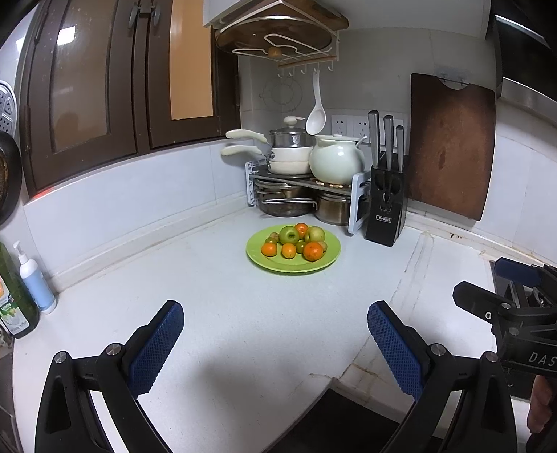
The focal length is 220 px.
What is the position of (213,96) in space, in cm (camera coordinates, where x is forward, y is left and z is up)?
(68.2, 23.1, 47.0)

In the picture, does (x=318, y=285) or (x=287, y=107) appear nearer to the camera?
(x=318, y=285)

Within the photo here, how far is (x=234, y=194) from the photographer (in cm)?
78.5

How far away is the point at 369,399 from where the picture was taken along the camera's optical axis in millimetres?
203

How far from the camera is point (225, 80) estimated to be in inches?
26.74

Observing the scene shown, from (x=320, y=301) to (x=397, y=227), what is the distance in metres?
0.30

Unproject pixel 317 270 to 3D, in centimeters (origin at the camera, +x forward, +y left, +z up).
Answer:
(46.1, -8.2, -9.2)

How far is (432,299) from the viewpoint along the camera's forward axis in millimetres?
349

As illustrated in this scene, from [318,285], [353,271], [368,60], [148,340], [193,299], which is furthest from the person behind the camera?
[368,60]

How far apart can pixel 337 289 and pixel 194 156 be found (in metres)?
0.54

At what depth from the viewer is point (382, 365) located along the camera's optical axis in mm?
245

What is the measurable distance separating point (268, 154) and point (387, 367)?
68.3 centimetres

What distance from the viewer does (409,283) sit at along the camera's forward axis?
0.40 metres

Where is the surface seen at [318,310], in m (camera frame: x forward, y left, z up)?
(0.358, -0.069, -0.142)

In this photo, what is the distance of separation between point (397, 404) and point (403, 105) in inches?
28.23

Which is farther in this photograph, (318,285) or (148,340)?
(318,285)

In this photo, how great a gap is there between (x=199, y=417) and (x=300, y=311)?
0.769ft

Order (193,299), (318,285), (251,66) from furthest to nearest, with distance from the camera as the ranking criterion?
(251,66) → (318,285) → (193,299)

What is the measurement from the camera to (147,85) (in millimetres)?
486

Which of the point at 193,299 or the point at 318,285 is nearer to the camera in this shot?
the point at 193,299

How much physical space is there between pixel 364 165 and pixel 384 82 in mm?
299

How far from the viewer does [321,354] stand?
27.5cm

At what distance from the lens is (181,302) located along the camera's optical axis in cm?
37.7
